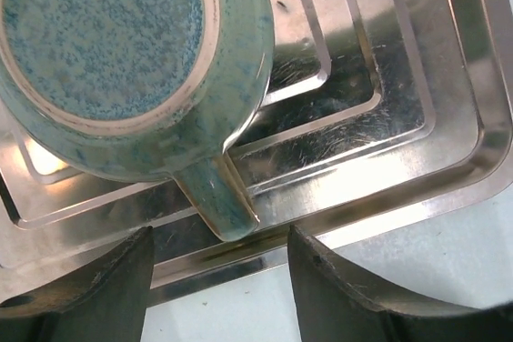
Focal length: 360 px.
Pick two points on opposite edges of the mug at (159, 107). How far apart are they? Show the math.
Physical size ≈ 8.7 cm
Opposite edges: (7, 107), (257, 107)
Apparent size = 257 - 7 = 250 px
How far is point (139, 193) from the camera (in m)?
0.203
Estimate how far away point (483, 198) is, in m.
0.191
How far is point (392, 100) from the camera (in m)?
0.186
